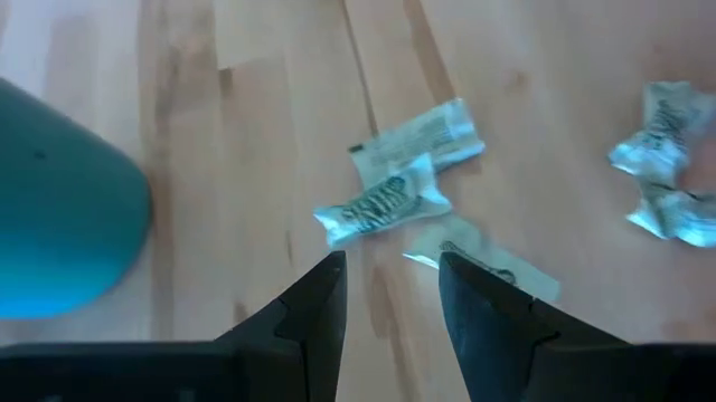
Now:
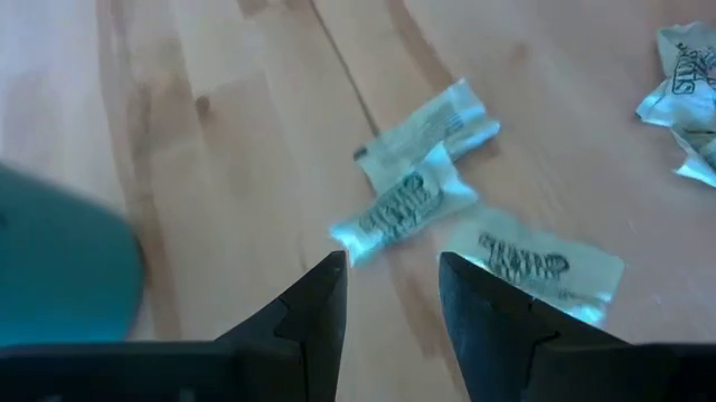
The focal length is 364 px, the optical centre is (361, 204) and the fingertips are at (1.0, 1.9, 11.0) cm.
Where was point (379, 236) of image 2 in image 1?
[357, 226]
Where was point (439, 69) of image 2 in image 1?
[444, 84]
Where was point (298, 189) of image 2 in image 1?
[295, 171]
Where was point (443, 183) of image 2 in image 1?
[422, 189]
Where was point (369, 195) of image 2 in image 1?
[356, 188]
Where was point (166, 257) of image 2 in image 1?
[171, 213]
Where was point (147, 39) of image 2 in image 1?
[185, 8]
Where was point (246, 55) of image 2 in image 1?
[272, 36]
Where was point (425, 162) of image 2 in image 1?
[410, 167]
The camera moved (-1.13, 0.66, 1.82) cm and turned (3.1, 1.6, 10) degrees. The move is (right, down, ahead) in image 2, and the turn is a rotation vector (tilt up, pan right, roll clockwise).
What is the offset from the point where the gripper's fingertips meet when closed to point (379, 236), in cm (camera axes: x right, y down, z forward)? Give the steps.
In image 1: (357, 226)
Lens distortion: small
Without the rotation = (357, 226) rotated by (-3.1, -1.6, -10) degrees = (352, 247)
Parallax in x = 352 - 379 = -27 px
Pixels from centre = 352 - 361 = -9 px
Depth = (focal length * move right - pixels from centre * move ahead) / parallax = (364 * (-1.13) - (-9) * 1.82) / (-27) = (-411.32 - (-16.38)) / (-27) = -394.94 / (-27) = 14.6 cm
Right of the camera = (x - centre x) * depth / focal length = (379 - 361) * 14.6 / 364 = 0.7 cm
Down from the camera = (y - centre y) * depth / focal length = (236 - 204) * 14.6 / 364 = 1.3 cm
From the fingertips = (right, down, depth) - fingertips = (0.7, 1.3, 14.6) - (1.0, 1.9, 11.0) = (-0.3, -0.6, 3.6) cm
Would the fingertips close on that exact spot? no
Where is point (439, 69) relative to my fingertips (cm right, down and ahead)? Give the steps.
In image 1: (444, 84)
Lens distortion: small
Without the rotation = (444, 84) rotated by (-3.1, -1.6, -10) degrees = (412, 95)
Parallax in x = 412 - 439 = -27 px
Pixels from centre = 412 - 361 = 51 px
Depth = (focal length * move right - pixels from centre * move ahead) / parallax = (364 * (-1.13) - 51 * 1.82) / (-27) = (-411.32 - 92.82) / (-27) = -504.14 / (-27) = 18.7 cm
Right of the camera = (x - centre x) * depth / focal length = (439 - 361) * 18.7 / 364 = 4.0 cm
Down from the camera = (y - centre y) * depth / focal length = (69 - 204) * 18.7 / 364 = -6.9 cm
From the fingertips = (right, down, depth) - fingertips = (4.0, -6.9, 18.7) - (1.0, 1.9, 11.0) = (3.0, -8.8, 7.7) cm
Would the fingertips close on that exact spot? no
